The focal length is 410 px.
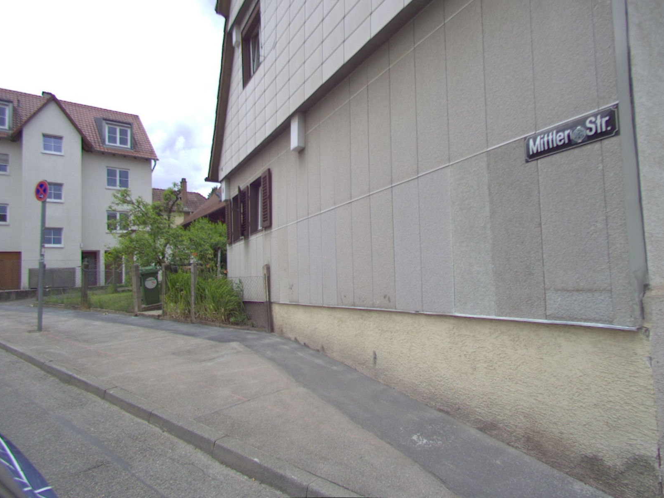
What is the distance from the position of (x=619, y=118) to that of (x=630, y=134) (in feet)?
0.34

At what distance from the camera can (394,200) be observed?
4208 millimetres

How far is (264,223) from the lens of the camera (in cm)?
868

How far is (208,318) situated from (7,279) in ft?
70.6

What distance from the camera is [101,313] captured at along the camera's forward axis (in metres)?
10.8

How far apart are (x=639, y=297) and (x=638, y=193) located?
0.56 meters

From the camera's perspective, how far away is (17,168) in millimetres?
23943

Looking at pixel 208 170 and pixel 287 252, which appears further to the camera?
pixel 208 170

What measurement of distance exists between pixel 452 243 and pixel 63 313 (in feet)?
38.9

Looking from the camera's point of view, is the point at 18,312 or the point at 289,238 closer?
the point at 289,238

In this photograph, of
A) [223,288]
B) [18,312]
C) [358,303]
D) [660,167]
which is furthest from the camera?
[18,312]

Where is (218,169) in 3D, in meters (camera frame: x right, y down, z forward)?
(-2.85, -1.92, 10.39)

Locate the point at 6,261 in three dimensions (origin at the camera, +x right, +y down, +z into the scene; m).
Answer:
(-18.23, 0.66, 23.42)

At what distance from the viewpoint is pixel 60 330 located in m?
9.02

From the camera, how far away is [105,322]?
10.0 m

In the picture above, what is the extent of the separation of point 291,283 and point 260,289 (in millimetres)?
1664

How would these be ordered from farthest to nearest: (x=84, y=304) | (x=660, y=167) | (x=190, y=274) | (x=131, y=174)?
(x=131, y=174)
(x=84, y=304)
(x=190, y=274)
(x=660, y=167)

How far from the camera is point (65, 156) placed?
24708 mm

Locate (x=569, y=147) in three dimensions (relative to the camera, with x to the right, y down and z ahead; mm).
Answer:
(1486, -622, 2576)

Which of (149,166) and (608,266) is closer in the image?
(608,266)

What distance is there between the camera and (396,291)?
13.6ft

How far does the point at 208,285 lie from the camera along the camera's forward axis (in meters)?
8.94

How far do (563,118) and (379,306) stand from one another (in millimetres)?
2458
